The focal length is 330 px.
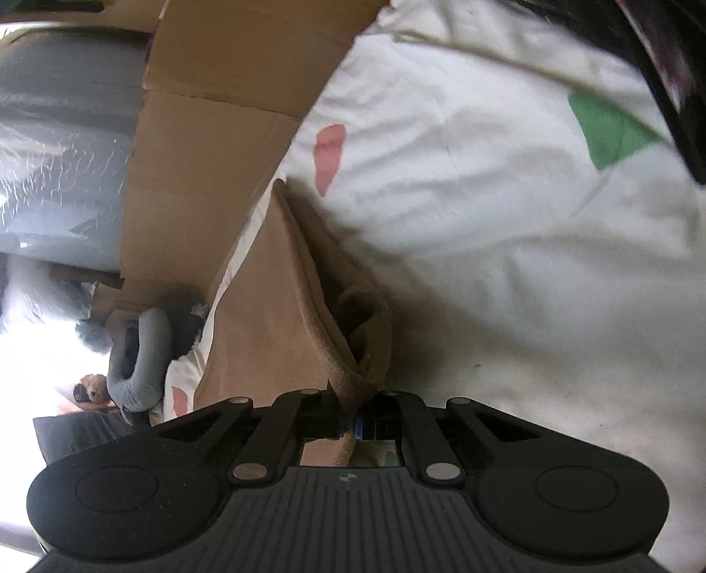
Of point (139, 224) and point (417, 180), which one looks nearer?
point (417, 180)

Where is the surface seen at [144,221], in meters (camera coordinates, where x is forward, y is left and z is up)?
(0.485, 0.379, 0.147)

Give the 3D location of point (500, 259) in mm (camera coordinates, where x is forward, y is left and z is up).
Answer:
(128, -60, 18)

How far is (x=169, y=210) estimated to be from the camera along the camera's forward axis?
474 millimetres

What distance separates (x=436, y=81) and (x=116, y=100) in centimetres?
48.1

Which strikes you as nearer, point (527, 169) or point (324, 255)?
point (527, 169)

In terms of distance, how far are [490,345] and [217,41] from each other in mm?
351

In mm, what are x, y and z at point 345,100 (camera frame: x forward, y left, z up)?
(253, 10, 181)

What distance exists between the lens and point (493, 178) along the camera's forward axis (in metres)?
0.134

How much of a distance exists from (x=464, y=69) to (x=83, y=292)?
2.930ft

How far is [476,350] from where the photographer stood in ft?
0.435

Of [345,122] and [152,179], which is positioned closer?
[345,122]

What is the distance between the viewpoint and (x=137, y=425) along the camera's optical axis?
2.201 ft

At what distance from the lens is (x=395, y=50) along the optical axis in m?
0.185

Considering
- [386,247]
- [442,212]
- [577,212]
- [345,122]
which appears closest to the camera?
[577,212]

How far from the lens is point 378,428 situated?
3.68 inches

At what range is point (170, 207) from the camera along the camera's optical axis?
46.9 cm

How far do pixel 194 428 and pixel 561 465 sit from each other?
0.280 ft

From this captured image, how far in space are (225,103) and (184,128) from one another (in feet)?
0.234

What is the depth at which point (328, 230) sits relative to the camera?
24.1 cm

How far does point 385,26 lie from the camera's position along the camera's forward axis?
0.662 ft

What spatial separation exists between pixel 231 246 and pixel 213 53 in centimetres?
40.0

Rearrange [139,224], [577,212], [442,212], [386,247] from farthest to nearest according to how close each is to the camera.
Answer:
[139,224]
[386,247]
[442,212]
[577,212]
